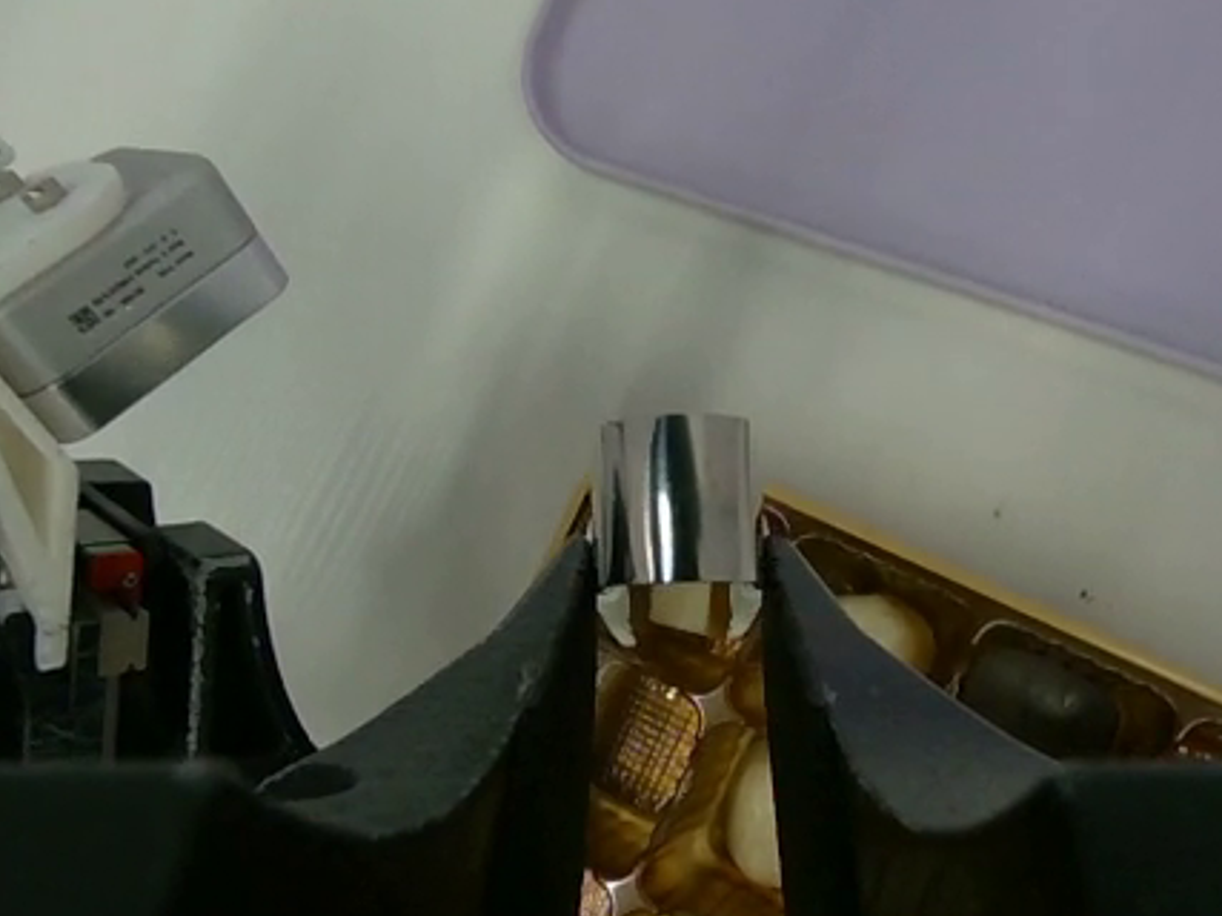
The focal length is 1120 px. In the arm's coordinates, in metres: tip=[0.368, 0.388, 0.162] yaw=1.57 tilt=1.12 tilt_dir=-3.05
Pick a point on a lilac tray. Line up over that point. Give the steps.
Lilac tray: pixel (1197, 50)
Spot straight below the gripper: (679, 567)
Gap right in the picture: about 0.112 m
Gap up in the picture: about 0.149 m
Picture right, in the arm's axes = (cos(yaw), sin(yaw)) = (cos(1.57), sin(1.57)) = (0.001, 1.000)
Picture up, in the arm's axes = (-sin(yaw), cos(yaw)) = (-1.000, 0.001)
Move = gap right * picture right + gap up * picture up = 0.112 * (0.001, 1.000) + 0.149 * (-1.000, 0.001) = (-0.149, 0.112) m
Target = tip + move = (0.368, 0.388) + (-0.149, 0.112) = (0.219, 0.500) m
Length of the move = sqrt((-0.149)^2 + 0.112^2) = 0.186 m
Already lined up (within 0.02 m)? 0.186 >= 0.02, so no
